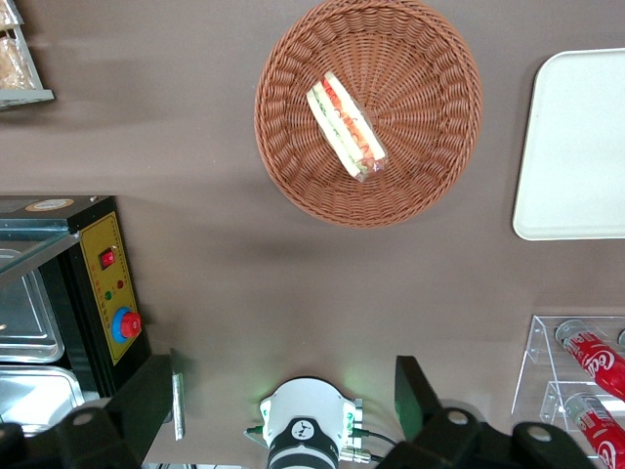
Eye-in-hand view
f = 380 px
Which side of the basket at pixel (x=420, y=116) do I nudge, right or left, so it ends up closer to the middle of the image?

right

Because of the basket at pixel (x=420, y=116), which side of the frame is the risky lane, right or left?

right

